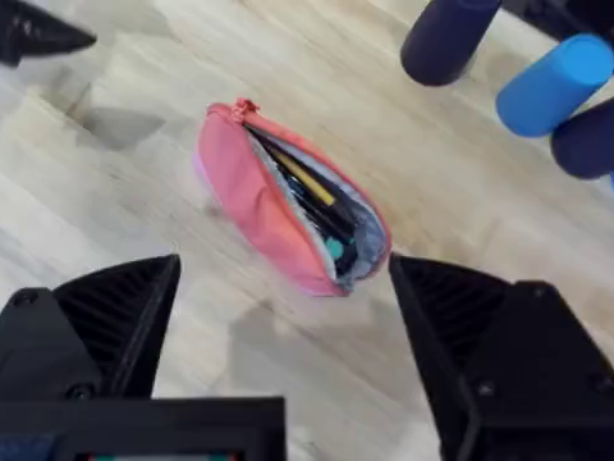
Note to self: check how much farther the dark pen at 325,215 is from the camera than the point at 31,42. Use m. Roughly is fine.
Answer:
0.16 metres
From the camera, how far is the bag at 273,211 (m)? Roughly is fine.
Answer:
0.43 metres
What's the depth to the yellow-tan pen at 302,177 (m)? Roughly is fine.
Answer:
0.46 metres
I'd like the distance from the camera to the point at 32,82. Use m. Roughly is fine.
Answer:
0.51 metres
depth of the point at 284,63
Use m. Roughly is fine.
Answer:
0.54 metres
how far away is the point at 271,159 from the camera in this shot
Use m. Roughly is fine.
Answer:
0.43 metres
